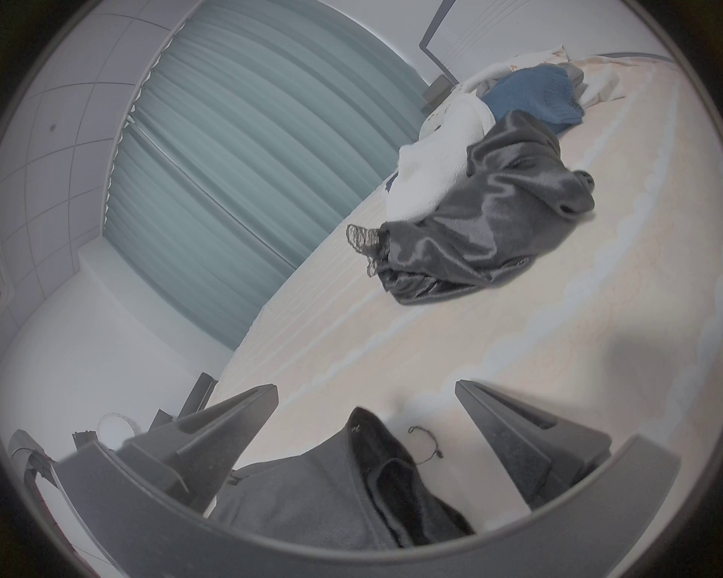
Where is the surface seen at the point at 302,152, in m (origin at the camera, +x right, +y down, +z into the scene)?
(-0.404, -0.940, 1.144)

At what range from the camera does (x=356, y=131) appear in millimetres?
1081

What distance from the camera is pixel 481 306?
11.6 cm

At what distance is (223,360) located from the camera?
6.653ft

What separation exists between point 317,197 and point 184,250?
4.686 feet

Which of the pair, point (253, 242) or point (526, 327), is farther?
point (253, 242)

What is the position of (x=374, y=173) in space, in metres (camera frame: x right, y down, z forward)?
(0.092, -0.806, 1.231)

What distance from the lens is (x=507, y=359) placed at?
83 millimetres

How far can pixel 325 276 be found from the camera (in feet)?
1.616

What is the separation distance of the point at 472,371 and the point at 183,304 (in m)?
2.737

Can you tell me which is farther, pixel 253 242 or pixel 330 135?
pixel 253 242

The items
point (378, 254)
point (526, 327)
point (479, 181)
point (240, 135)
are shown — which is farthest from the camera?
point (240, 135)

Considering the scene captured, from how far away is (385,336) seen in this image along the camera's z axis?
0.170 m

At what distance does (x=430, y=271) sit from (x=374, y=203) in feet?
2.017

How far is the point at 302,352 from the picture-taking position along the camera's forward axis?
11.27 inches

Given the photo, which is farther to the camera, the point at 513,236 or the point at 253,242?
the point at 253,242

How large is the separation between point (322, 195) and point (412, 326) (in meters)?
1.390

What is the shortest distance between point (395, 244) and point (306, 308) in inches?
12.63

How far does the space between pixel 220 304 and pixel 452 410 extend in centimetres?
230.8

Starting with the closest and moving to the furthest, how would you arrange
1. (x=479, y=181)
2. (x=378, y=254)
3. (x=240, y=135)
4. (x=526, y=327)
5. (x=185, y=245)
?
(x=526, y=327)
(x=479, y=181)
(x=378, y=254)
(x=240, y=135)
(x=185, y=245)

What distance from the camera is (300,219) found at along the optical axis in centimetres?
140.2

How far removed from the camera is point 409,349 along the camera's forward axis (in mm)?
140

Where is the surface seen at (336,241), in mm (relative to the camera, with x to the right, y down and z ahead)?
(-99, -194, 765)
